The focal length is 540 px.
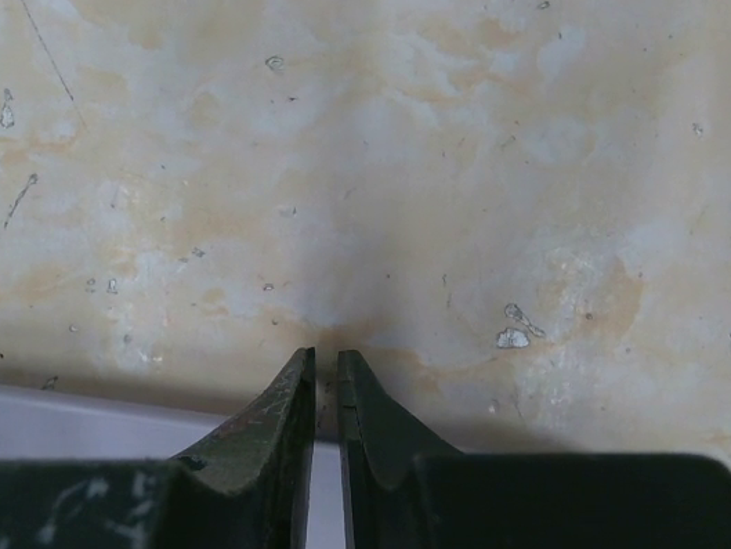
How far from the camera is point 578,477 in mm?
34

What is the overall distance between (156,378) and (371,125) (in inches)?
3.74

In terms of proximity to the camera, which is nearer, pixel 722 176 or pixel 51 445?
pixel 722 176

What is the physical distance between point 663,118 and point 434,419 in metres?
0.097

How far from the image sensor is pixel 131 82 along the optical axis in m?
0.145

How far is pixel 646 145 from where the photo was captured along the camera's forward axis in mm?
137

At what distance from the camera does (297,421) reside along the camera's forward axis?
0.106 meters

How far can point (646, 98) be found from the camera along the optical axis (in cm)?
13.5

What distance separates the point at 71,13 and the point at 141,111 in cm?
3.2

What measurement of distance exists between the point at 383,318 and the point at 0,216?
11.6 cm

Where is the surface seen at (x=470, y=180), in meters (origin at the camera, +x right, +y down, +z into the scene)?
(0.027, -0.024, 0.141)

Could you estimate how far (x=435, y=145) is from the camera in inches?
5.55

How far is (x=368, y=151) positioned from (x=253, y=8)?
0.047 metres

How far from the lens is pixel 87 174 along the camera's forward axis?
0.490 ft

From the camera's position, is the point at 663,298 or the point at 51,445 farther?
the point at 51,445

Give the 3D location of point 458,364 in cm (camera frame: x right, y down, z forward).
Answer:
(2.5, 2.5, 14.8)

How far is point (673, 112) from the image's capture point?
0.135 m

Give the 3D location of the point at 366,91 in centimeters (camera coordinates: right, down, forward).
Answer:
(0.0, -4.7, 14.0)

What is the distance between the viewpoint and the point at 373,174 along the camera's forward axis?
0.470 ft

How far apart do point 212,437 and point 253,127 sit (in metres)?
0.087
